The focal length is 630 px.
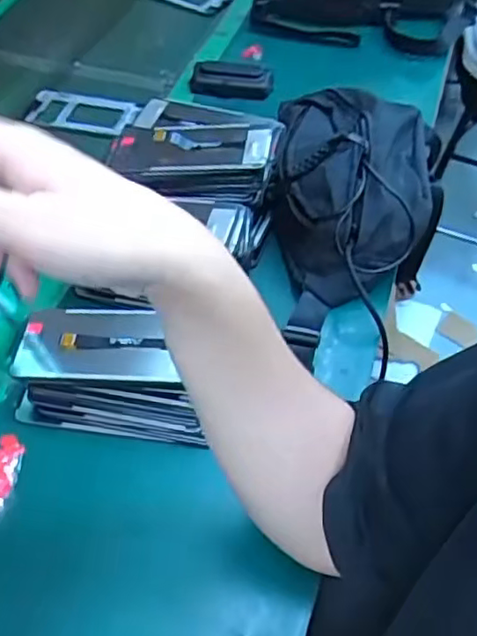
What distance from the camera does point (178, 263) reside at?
295mm

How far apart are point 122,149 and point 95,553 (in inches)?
15.37

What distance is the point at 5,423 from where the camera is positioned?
531mm

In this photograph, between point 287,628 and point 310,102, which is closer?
point 287,628

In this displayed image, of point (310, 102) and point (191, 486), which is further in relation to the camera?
point (310, 102)

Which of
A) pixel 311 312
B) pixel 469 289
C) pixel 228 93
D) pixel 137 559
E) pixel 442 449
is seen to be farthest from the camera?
pixel 469 289

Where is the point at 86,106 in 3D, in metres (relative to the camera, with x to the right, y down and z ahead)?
(-0.205, -0.285, 0.864)

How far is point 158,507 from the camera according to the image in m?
0.51

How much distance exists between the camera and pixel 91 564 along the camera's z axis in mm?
469

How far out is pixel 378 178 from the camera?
59.9 centimetres

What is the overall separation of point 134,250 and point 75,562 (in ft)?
0.97

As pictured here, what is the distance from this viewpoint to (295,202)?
63.0 centimetres

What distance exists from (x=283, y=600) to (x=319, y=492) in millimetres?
119

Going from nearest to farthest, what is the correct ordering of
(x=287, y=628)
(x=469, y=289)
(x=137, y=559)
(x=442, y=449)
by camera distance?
(x=442, y=449), (x=287, y=628), (x=137, y=559), (x=469, y=289)

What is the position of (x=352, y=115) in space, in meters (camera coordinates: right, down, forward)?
(0.125, -0.222, 0.713)

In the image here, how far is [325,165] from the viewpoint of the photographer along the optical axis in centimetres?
62.8

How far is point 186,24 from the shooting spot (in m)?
1.05

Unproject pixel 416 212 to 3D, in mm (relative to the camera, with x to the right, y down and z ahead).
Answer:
(172, -101, 621)

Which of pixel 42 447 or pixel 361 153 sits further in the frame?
pixel 361 153

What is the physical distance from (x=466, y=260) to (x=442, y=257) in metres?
0.07

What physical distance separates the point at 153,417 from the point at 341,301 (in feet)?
0.75

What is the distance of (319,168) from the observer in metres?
0.63

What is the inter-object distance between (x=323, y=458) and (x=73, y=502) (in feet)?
0.75
